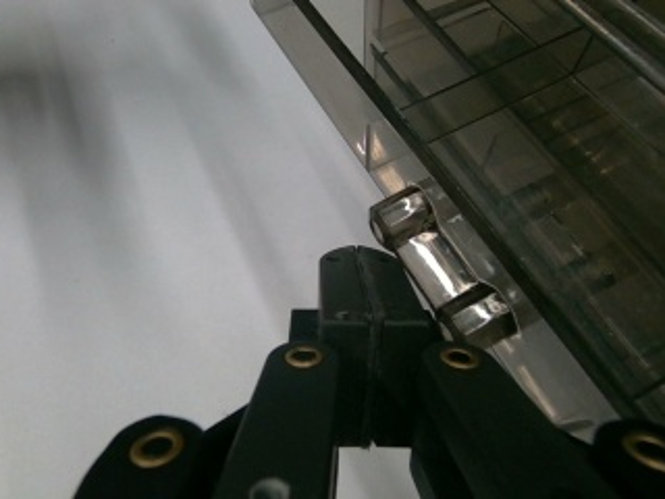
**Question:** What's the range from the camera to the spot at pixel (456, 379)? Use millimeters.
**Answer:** 65 millimeters

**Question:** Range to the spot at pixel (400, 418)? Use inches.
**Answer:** 3.0 inches

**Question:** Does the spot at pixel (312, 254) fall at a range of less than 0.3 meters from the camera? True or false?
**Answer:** true

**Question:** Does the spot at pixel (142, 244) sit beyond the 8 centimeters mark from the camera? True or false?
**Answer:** true

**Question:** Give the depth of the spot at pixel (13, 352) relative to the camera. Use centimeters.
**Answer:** 18.1 centimeters

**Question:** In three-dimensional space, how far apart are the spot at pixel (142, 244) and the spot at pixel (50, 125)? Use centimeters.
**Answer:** 10.0 centimeters

